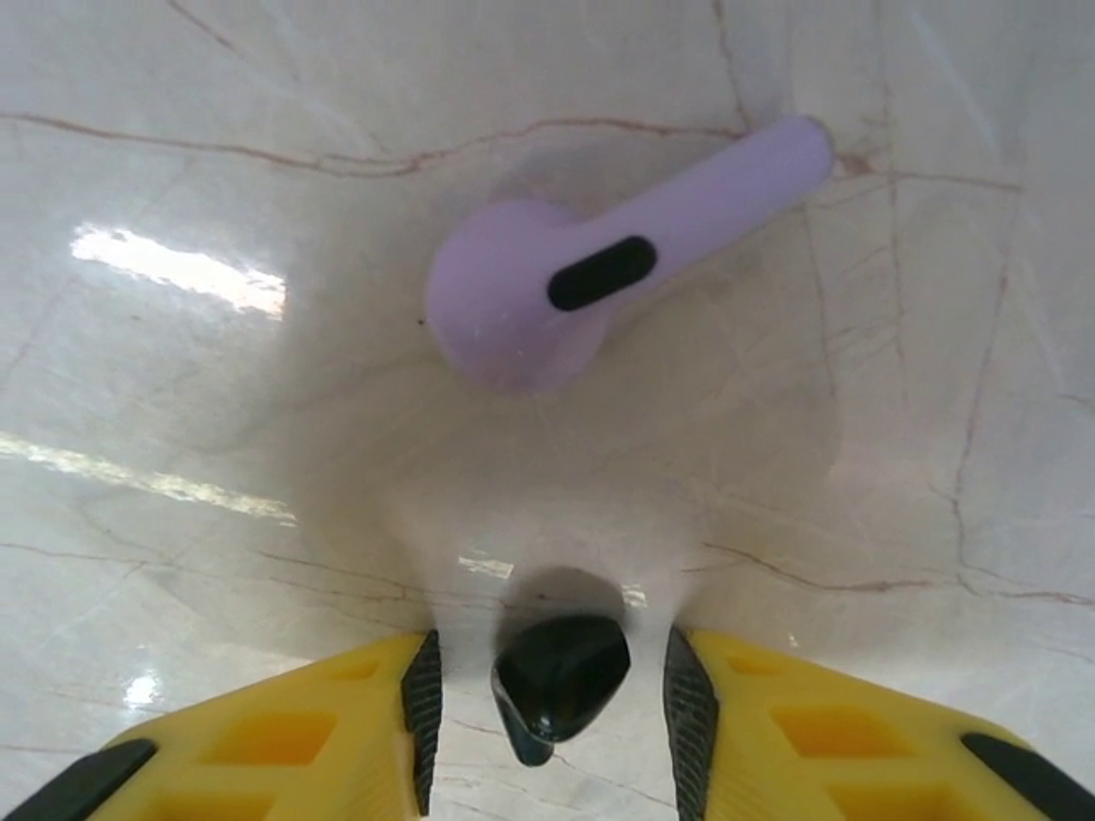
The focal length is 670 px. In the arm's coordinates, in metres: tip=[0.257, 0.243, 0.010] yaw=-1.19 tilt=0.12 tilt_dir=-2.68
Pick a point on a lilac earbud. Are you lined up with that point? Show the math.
Lilac earbud: at (531, 281)
Where the gripper would land: (550, 666)
Gap right in the picture: about -0.002 m
Gap up in the picture: about 0.062 m
Picture right, in the arm's axes = (cos(yaw), sin(yaw)) = (cos(-1.19), sin(-1.19)) = (0.372, -0.928)
Picture up, in the arm's axes = (-sin(yaw), cos(yaw)) = (0.928, 0.372)
Move = gap right * picture right + gap up * picture up = -0.002 * (0.372, -0.928) + 0.062 * (0.928, 0.372) = (0.057, 0.025) m
Target = tip + move = (0.257, 0.243) + (0.057, 0.025) = (0.314, 0.268) m
Distance to move = sqrt(0.057^2 + 0.025^2) = 0.062 m
Lined up (within 0.02 m)? 0.062 >= 0.02, so no
